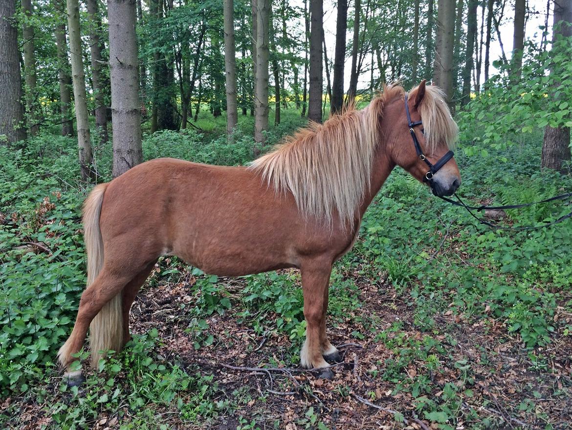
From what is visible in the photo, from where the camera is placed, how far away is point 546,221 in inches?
180

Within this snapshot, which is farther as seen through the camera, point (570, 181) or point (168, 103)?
point (168, 103)

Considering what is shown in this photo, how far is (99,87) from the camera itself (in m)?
10.0

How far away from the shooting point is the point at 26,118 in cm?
805

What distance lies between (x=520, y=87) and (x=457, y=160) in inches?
179

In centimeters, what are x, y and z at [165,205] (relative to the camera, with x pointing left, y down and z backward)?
(100, -8, -286)

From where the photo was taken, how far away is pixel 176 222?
2881 mm

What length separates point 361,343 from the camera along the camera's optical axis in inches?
139

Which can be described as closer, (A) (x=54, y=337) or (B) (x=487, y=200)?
(A) (x=54, y=337)

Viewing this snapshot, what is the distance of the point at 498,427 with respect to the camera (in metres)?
2.55

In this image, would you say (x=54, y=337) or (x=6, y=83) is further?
(x=6, y=83)

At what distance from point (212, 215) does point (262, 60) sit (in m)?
6.89

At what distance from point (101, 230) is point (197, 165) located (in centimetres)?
98

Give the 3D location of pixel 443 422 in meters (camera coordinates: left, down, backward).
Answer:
(-1.16, 1.53, -2.53)

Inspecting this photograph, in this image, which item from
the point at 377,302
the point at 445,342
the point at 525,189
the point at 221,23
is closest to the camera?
the point at 445,342

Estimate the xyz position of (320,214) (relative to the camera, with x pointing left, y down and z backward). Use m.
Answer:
(-0.29, 0.00, -2.91)

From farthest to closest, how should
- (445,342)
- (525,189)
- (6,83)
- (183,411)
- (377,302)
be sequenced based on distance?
(6,83) → (525,189) → (377,302) → (445,342) → (183,411)

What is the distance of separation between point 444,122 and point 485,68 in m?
25.2

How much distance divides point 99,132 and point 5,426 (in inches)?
345

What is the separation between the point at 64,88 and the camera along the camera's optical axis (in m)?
10.9

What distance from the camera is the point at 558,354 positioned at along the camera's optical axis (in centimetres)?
317

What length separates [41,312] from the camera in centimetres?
311

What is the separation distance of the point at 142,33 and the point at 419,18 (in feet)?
50.4
